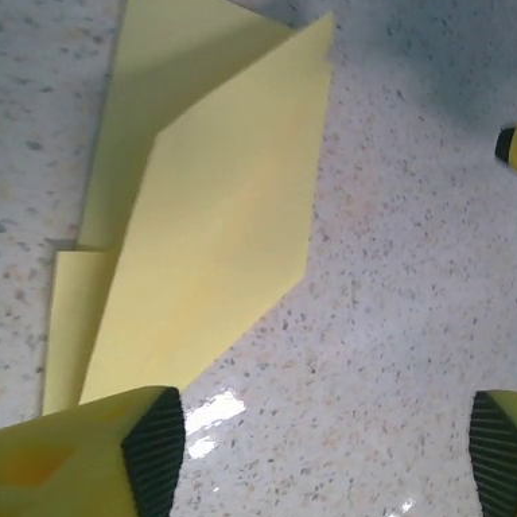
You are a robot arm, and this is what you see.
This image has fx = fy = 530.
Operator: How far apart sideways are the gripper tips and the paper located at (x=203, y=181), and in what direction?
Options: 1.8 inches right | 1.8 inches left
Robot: 1.8 inches left
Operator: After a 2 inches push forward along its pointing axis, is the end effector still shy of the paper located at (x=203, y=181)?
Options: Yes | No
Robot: Yes
